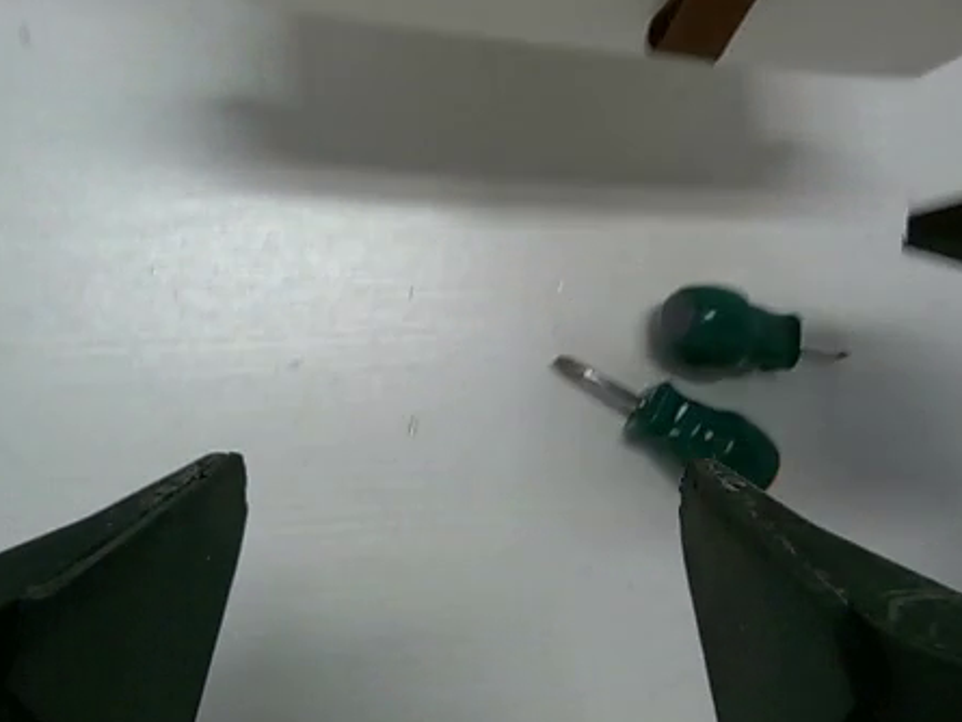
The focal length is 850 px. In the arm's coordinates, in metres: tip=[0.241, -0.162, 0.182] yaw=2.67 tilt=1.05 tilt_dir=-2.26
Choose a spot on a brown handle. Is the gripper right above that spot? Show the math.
Brown handle: at (707, 1)
Going straight down, the gripper lands at: (312, 478)
Gap right in the image ≈ 0.082 m
Gap up in the image ≈ 0.128 m
Image right, in the arm's axes = (cos(yaw), sin(yaw)) = (cos(2.67), sin(2.67)) = (-0.891, 0.454)
Image up, in the arm's axes = (-sin(yaw), cos(yaw)) = (-0.454, -0.891)
Move = gap right · image right + gap up · image up = 0.082 · (-0.891, 0.454) + 0.128 · (-0.454, -0.891) = (-0.131, -0.077) m
New position = tip + move = (0.241, -0.162) + (-0.131, -0.077) = (0.110, -0.239) m
Distance to move = √((-0.131)² + (-0.077)²) = 0.152 m
Lined up (within 0.02 m)? 0.152 ≥ 0.02, so no
